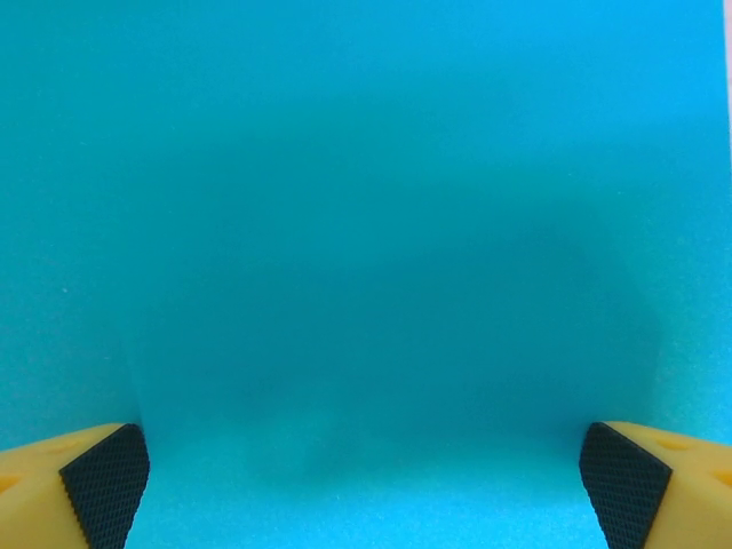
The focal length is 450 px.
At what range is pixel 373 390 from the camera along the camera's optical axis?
0.307 feet

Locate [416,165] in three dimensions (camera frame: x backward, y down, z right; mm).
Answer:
(-81, -20, 10)

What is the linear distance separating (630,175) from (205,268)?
0.08m

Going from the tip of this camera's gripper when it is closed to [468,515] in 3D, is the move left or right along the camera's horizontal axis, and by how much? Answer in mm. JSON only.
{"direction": "right", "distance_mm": 24}

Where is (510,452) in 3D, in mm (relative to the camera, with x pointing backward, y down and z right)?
(-97, 38, 33)

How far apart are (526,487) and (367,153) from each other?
81mm

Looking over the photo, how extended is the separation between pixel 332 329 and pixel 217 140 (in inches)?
1.63

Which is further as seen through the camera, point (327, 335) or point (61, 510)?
point (327, 335)

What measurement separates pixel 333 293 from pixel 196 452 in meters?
0.05

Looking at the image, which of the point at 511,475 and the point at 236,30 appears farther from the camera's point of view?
the point at 511,475

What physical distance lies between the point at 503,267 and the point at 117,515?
0.09m

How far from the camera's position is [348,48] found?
75 mm

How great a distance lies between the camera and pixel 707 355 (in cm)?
9.0

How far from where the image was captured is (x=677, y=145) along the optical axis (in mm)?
79

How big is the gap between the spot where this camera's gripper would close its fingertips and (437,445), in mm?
17

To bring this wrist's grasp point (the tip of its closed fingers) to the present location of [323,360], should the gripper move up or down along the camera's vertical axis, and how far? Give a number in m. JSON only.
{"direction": "up", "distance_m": 0.018}

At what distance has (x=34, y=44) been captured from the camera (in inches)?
2.98

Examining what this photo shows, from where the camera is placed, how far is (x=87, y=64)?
0.08 metres

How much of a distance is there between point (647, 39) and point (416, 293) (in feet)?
0.19

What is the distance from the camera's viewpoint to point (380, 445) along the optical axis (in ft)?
0.32

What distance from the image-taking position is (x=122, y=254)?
8.6 centimetres

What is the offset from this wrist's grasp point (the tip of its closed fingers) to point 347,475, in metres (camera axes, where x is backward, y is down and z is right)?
(-0.007, 0.009, -0.004)

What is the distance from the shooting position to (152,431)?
9.7 cm

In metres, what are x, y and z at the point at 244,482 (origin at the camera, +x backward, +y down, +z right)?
(-0.101, 0.047, -0.026)
